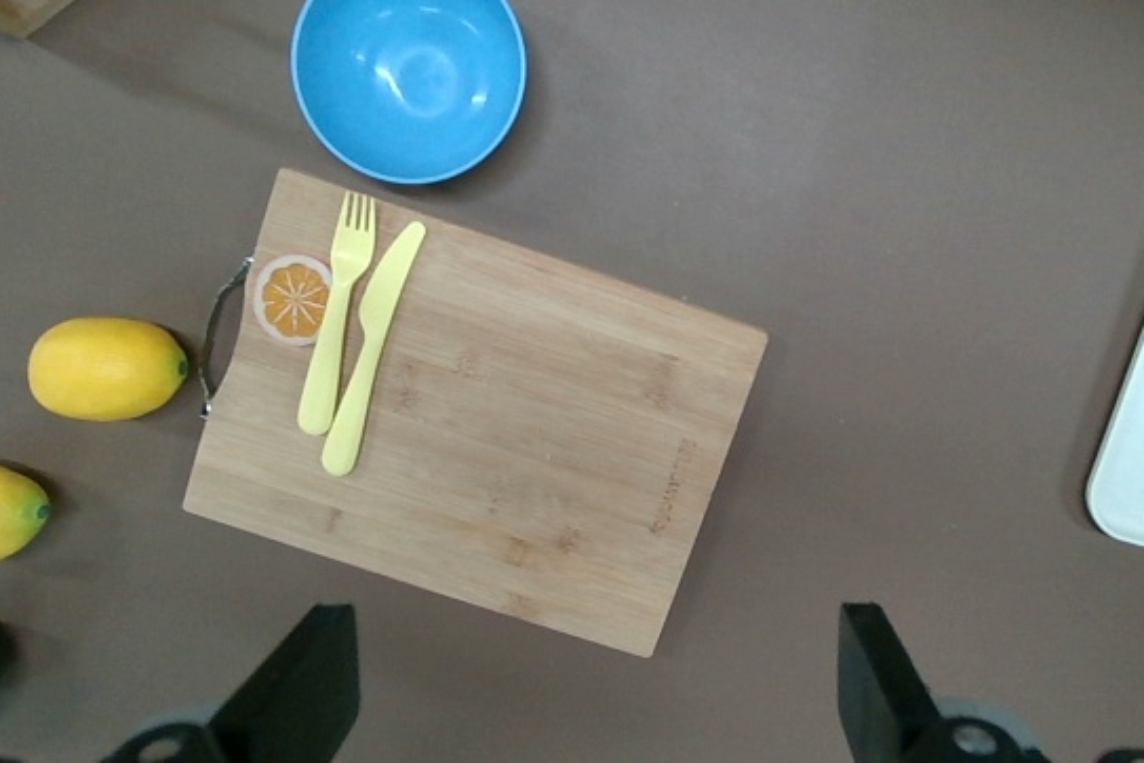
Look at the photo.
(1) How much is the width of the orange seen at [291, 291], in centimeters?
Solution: Around 4.8 centimeters.
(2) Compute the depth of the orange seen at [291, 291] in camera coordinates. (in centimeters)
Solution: Around 52.2 centimeters.
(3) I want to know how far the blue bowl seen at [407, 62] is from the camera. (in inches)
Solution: Around 20.1 inches.
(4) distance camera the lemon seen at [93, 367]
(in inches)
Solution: Around 19.1 inches.
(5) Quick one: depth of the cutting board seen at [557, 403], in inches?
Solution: Around 21.1 inches.
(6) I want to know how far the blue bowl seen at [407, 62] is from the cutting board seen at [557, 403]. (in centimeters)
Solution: Around 23.7 centimeters.
